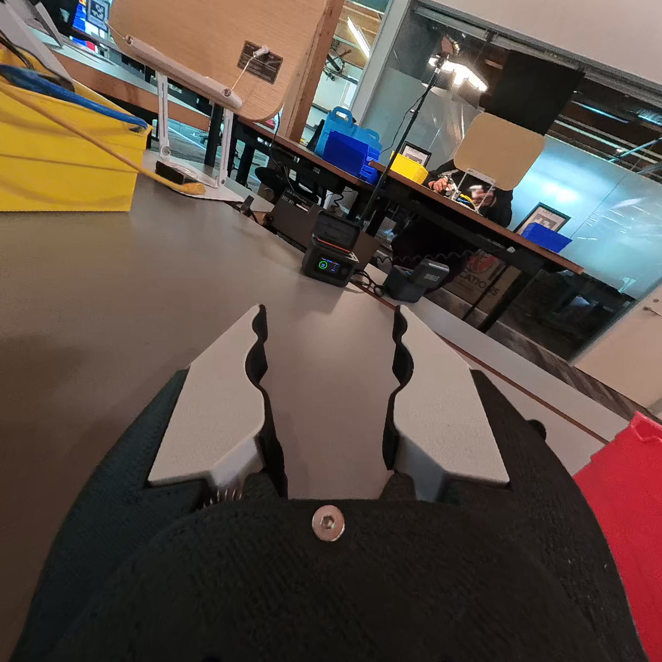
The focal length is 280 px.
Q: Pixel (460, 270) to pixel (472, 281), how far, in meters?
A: About 1.959 meters.
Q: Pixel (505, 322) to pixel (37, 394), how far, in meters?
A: About 4.212 meters.
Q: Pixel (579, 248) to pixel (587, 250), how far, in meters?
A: About 0.079 meters.
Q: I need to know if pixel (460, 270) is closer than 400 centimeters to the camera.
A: Yes.
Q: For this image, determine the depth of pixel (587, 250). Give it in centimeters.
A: 302.2 centimeters.
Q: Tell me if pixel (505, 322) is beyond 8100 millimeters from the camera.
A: No.
